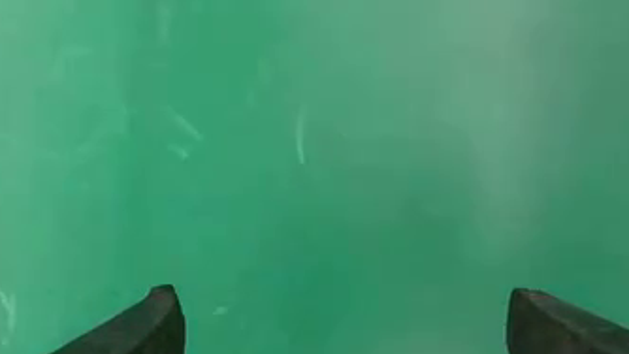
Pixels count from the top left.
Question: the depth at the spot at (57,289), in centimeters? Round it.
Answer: Approximately 21 centimeters.

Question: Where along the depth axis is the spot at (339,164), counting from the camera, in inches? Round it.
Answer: I'd estimate 8 inches.

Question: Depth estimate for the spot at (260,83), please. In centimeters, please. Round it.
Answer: Estimated at 20 centimeters.

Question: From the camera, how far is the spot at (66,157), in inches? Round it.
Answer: The camera is 8 inches from the spot at (66,157).

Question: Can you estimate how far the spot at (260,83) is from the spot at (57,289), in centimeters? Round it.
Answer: Roughly 10 centimeters.

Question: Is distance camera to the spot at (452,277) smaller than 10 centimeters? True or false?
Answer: false

